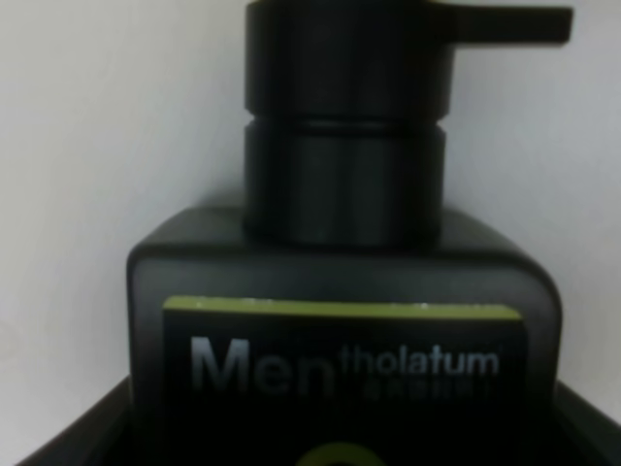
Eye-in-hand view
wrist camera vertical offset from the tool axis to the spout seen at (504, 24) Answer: up by 7.1 centimeters
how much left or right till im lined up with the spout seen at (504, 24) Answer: right by 2.3 centimeters
